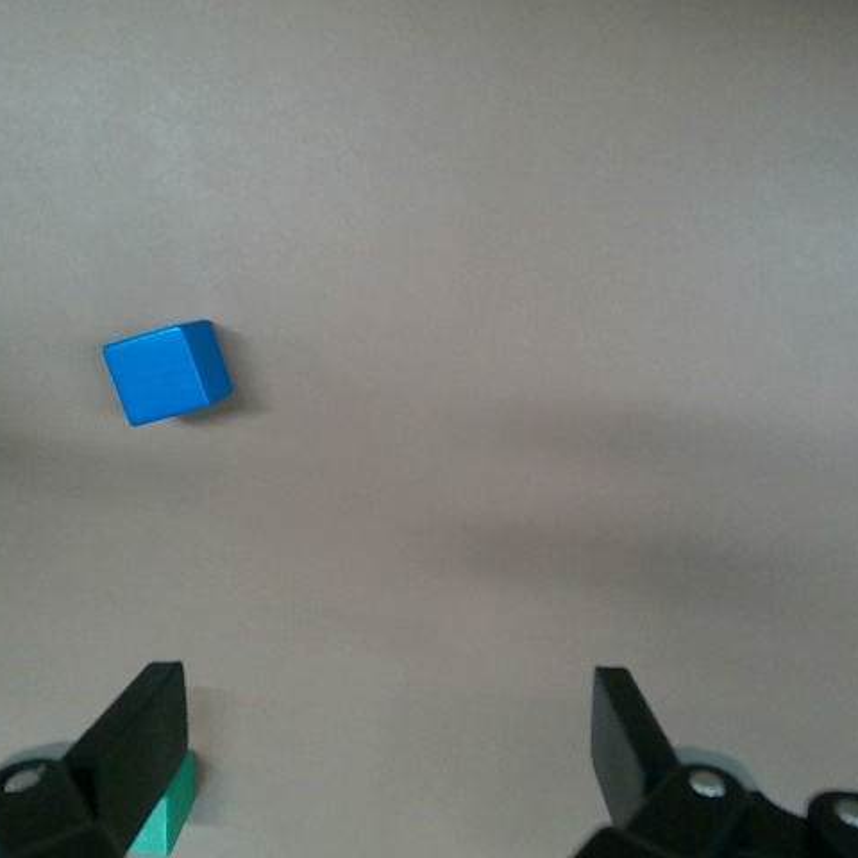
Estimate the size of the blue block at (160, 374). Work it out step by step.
Actual span ≈ 6.1 cm
Edge pixels: (117, 388), (220, 356)
Span in the image = √((220 - 117)² + (388 - 356)²) = 108 px
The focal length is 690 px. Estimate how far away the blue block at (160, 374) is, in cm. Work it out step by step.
Depth = focal length · actual span / span in the image = 690 · 6.1 / 108 = 39.0 cm
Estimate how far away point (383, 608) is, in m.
0.485
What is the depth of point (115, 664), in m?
0.493
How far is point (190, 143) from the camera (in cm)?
41.3
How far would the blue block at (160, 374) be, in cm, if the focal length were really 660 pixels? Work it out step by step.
Depth = focal length · actual span / span in the image = 660 · 6.1 / 108 = 37.3 cm
